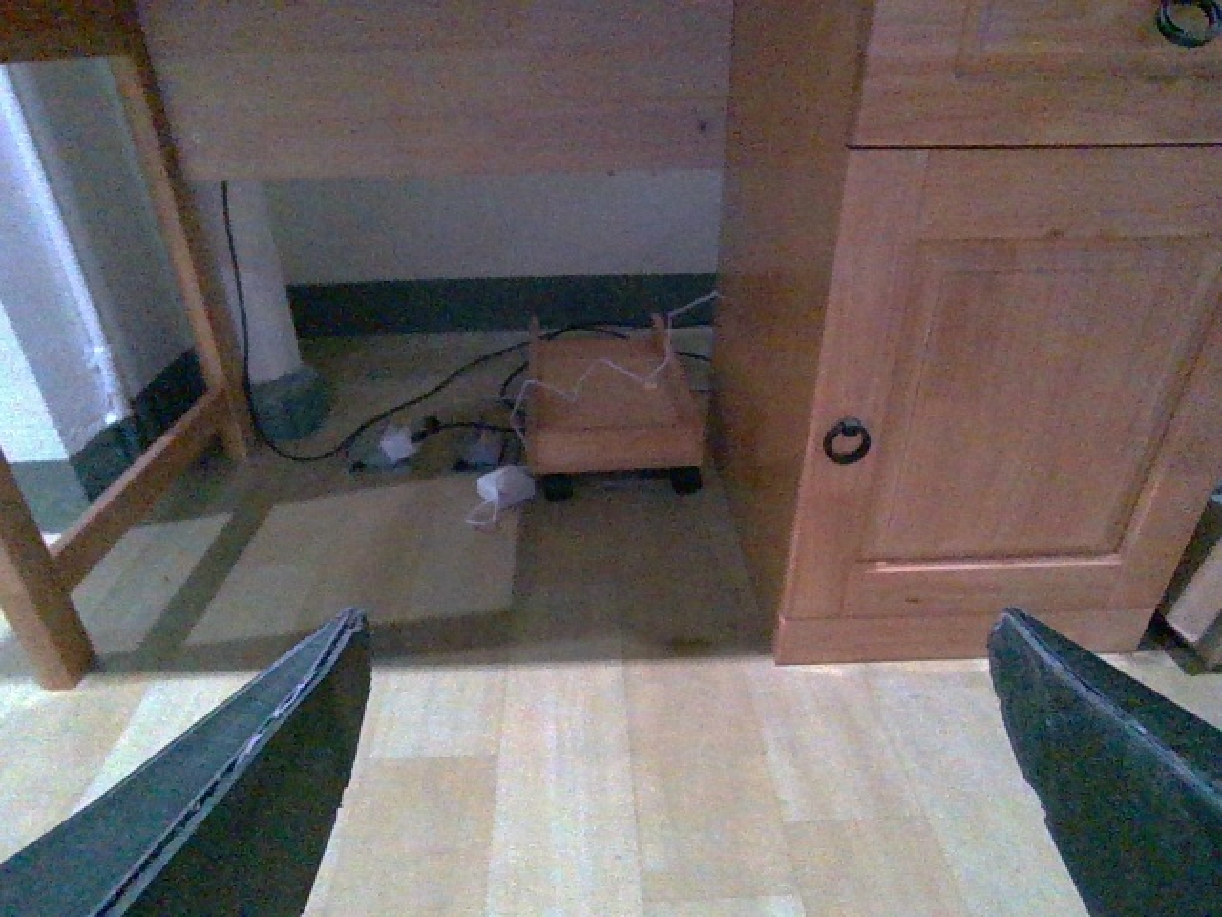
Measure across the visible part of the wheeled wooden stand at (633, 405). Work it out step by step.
Actual size ≈ 25.6 cm
Opposite edges: (530, 412), (694, 402)
Size in pixels = √((694 - 530)² + (412 - 402)²) = 164 px
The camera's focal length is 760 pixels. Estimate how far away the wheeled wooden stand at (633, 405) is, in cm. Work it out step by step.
Distance from the camera = focal length · actual size / size in pixels = 760 · 25.6 / 164 = 118.6 cm
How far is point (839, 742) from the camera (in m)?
0.739
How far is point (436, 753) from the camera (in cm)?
72.8
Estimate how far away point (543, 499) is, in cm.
111.5
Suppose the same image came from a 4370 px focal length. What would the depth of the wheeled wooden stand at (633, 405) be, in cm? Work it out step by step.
Distance from the camera = focal length · actual size / size in pixels = 4370 · 25.6 / 164 = 682.1 cm
